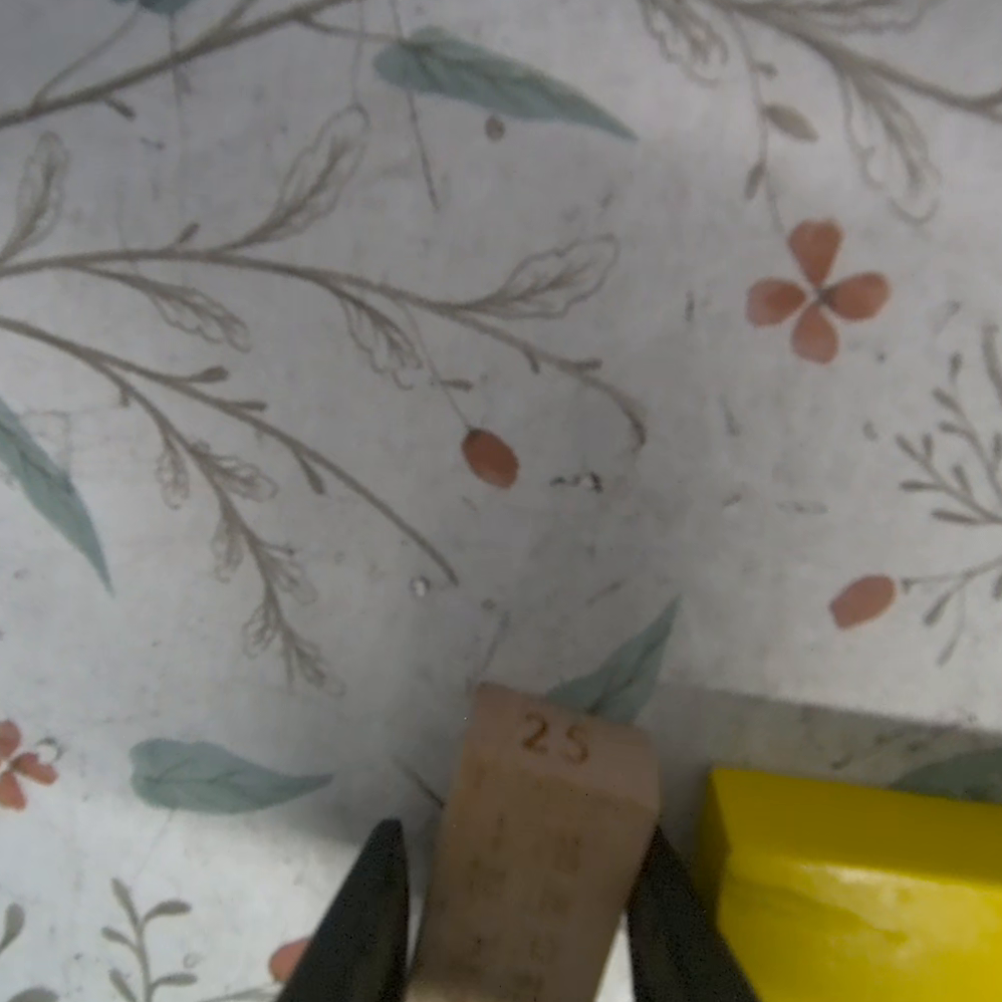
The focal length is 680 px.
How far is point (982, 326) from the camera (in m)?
0.074
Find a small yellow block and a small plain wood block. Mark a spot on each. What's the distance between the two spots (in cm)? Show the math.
Small yellow block: pixel (945, 937), depth ~ 7.8 cm
Small plain wood block: pixel (556, 786), depth ~ 8.0 cm
Gap in the image plane ~ 4.7 cm
Depth gap = 8.0 - 7.8 = 0.2 cm
Total distance = sqrt(gap in the image plane**2 + depth gap**2) = sqrt(4.7**2 + 0.2**2) = 4.7 cm
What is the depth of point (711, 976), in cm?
6.7
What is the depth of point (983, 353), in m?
0.075
